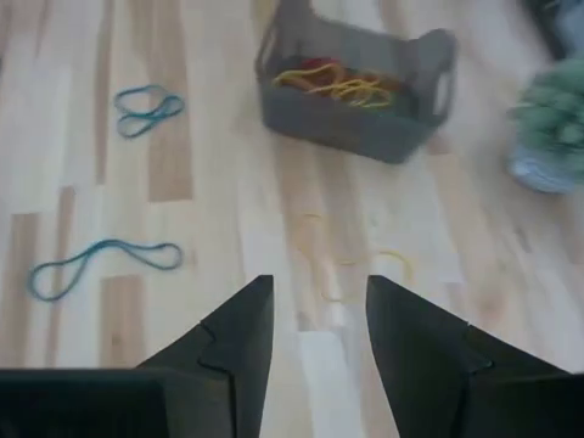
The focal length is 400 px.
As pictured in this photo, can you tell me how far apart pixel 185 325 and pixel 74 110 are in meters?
0.27

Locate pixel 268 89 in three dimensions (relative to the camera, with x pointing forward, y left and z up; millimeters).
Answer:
(380, 23, 124)

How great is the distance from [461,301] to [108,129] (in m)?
0.41

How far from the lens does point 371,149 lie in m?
0.43

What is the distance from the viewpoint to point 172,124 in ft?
1.45

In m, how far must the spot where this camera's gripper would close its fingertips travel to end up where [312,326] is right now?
0.27

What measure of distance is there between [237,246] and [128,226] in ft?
0.36

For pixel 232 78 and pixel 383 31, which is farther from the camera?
pixel 383 31

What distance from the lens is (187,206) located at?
40.4 centimetres

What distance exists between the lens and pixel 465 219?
0.43 meters

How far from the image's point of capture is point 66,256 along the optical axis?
37.0cm

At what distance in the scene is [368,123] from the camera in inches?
15.35

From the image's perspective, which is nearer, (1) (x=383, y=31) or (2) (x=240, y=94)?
(2) (x=240, y=94)

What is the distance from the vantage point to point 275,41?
452mm

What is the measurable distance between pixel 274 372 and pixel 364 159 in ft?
0.81

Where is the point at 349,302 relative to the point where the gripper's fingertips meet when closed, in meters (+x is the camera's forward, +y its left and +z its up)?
(0.273, -0.047, -0.061)

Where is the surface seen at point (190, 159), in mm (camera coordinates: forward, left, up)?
(425, 109, 63)

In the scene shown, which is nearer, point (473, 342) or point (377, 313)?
point (473, 342)

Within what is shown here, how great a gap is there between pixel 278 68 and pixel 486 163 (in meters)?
0.27

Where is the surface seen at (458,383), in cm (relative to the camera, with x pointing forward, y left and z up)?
(6.2, -2.6, -2.6)

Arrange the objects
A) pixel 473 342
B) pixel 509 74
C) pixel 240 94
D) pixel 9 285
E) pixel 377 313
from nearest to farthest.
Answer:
1. pixel 473 342
2. pixel 377 313
3. pixel 9 285
4. pixel 240 94
5. pixel 509 74

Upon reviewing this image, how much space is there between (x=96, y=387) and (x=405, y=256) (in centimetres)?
39.6

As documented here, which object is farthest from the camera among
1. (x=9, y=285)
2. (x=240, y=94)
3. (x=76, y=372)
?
(x=240, y=94)

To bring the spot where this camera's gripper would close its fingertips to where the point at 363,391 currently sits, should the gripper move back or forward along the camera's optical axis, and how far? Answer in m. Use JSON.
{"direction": "forward", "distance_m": 0.242}

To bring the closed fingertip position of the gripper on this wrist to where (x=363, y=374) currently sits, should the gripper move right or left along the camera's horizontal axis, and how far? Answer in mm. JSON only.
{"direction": "right", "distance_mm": 56}

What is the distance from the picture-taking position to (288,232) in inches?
15.91

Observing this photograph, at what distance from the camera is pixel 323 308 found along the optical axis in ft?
1.24
